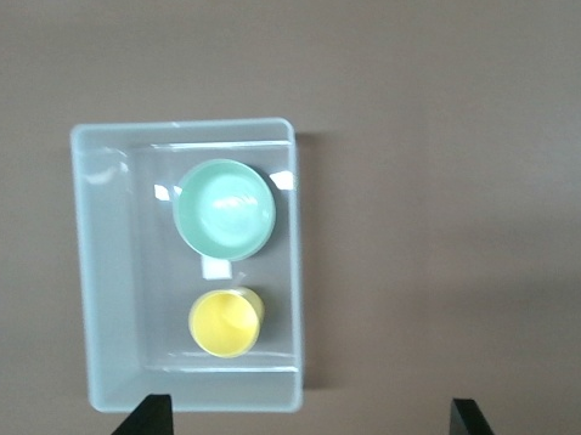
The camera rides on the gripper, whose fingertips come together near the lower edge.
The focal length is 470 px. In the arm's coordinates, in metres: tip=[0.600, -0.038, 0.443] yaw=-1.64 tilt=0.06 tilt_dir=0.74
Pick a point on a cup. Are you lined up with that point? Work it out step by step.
Cup: at (226, 316)
Spot straight below the gripper: (350, 277)
Error right in the image ≈ -0.152 m
Error up in the image ≈ -0.043 m
Image right, in the arm's axes = (cos(yaw), sin(yaw)) = (cos(-1.64), sin(-1.64)) = (-0.069, -0.998)
Image up, in the arm's axes = (-sin(yaw), cos(yaw)) = (0.998, -0.069)
Move = error right * image right + error up * image up = -0.152 * (-0.069, -0.998) + (-0.043) * (0.998, -0.069) = (-0.032, 0.155) m
Goal = tip + move = (0.600, -0.038) + (-0.032, 0.155) = (0.568, 0.117) m
Length of the move = sqrt((-0.032)^2 + 0.155^2) = 0.158 m
Lined up (within 0.02 m)? 0.158 >= 0.02, so no
